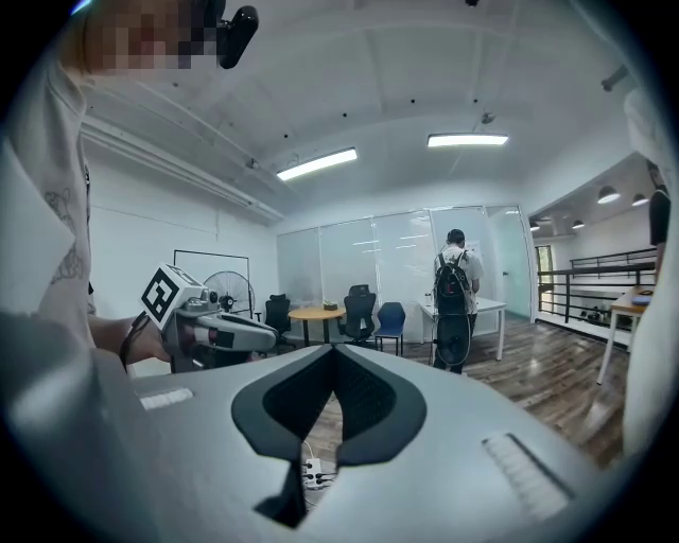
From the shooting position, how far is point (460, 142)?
56.81 inches

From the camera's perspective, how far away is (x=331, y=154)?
1.847 meters

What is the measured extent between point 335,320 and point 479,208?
3417 mm

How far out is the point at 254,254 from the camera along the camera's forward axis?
3.032m

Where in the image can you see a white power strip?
[312,467]

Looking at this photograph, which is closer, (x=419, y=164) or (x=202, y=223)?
(x=202, y=223)

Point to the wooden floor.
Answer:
(552, 388)

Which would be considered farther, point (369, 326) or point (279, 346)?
point (279, 346)

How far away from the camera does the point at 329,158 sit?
1889 mm

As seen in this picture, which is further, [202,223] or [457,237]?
[202,223]

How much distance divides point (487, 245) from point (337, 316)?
2.900 metres

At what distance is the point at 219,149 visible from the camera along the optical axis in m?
1.702

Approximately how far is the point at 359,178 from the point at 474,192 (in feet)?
7.384

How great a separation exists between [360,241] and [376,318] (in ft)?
4.702

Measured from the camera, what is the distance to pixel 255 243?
308.6 centimetres

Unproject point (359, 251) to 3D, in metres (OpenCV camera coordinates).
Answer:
(0.381, -0.283, 2.935)

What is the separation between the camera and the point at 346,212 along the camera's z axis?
303.7 centimetres

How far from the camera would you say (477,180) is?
2264 millimetres

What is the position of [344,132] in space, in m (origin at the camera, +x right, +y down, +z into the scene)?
(0.095, -2.215, 2.173)

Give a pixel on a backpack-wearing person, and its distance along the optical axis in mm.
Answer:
(453, 307), 1227 mm
